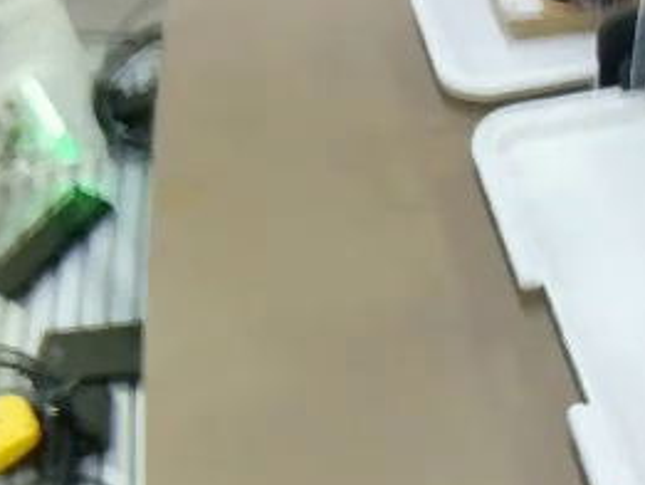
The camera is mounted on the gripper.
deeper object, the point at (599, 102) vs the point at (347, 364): The point at (599, 102)
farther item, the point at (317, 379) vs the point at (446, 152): The point at (446, 152)
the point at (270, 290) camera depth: 59 centimeters
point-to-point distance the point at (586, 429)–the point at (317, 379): 16 centimeters
